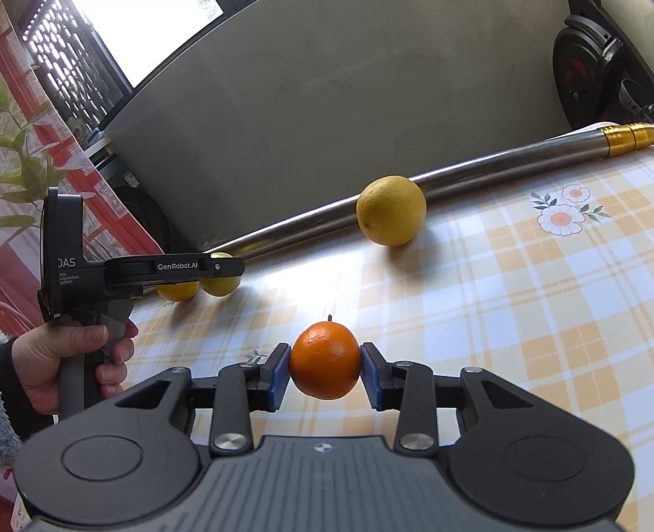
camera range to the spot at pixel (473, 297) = 18.7 cm
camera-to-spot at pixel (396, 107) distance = 111.0 cm
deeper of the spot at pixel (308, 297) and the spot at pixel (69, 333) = The spot at pixel (308, 297)
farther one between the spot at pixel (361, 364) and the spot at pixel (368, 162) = The spot at pixel (368, 162)
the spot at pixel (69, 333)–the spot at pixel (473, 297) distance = 27.2 cm
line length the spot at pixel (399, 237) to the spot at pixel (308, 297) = 9.2 cm
